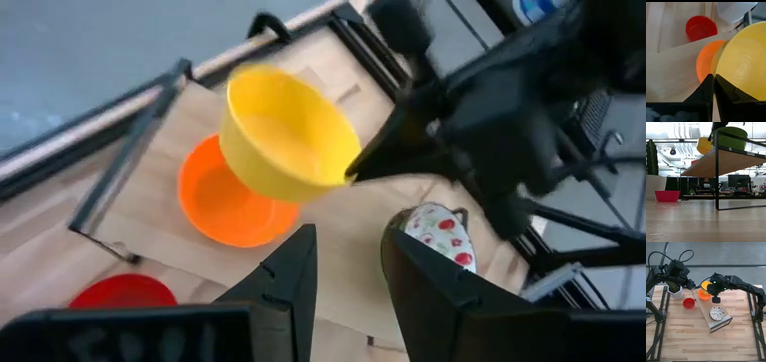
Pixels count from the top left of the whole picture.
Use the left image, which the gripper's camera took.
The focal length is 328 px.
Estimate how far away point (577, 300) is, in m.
0.766
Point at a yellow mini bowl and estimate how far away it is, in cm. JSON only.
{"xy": [287, 131], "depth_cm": 30.0}
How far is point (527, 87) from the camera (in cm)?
17.8
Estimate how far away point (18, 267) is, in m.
0.377
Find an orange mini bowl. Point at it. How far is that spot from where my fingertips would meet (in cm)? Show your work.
Where the fingertips would meet: at (355, 241), depth ≈ 11.0 cm
Orange mini bowl: at (222, 201), depth ≈ 32.9 cm
Forward = object depth − fingertip depth = 32.9 − 11.0 = 21.9 cm
Right of the fingertips ≈ -11.4 cm
Down from the fingertips ≈ -0.2 cm
Distance = √(forward² + right² + down²) = √(21.9² + (-11.4)² + (-0.2)²) = 24.7 cm
